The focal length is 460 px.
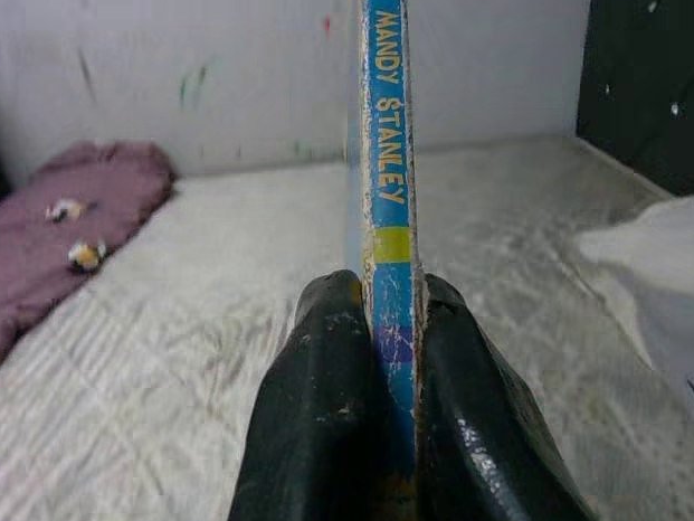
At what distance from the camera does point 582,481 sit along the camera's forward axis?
0.444 m

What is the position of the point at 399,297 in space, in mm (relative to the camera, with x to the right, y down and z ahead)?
(8, 6, 72)

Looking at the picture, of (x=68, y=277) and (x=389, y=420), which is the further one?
(x=68, y=277)

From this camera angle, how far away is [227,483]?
490 millimetres

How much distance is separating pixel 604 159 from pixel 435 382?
1254 mm

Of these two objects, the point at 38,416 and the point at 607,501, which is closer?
the point at 607,501

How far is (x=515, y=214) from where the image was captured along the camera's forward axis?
0.939 m

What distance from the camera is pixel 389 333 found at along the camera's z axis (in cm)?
7.0

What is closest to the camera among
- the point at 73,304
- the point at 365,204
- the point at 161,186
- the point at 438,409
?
the point at 438,409

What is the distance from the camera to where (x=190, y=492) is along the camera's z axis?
48.7 cm

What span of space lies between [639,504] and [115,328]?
0.762 m

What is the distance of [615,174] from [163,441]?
104.8cm

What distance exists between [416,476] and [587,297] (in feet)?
2.343

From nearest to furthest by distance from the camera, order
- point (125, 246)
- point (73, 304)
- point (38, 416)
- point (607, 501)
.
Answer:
1. point (607, 501)
2. point (38, 416)
3. point (73, 304)
4. point (125, 246)

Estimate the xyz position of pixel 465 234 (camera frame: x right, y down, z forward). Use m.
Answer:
(0.232, -0.051, 0.893)

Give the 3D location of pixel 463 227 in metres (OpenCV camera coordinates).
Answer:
(0.234, -0.067, 0.921)

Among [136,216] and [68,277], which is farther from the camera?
[136,216]

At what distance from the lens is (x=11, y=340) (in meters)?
0.768

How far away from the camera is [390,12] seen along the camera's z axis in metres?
0.100

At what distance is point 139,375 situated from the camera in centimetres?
66.5

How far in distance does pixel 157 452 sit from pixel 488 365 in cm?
57.7

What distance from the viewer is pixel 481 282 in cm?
75.0

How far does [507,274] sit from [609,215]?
29.5cm
